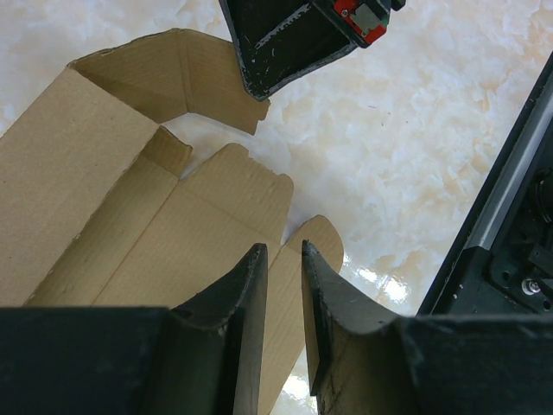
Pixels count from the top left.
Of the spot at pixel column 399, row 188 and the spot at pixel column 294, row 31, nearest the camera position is the spot at pixel column 294, row 31.
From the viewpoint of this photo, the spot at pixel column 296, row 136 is 11 in away.
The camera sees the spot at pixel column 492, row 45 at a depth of 13 in.
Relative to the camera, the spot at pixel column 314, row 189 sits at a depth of 11 in.
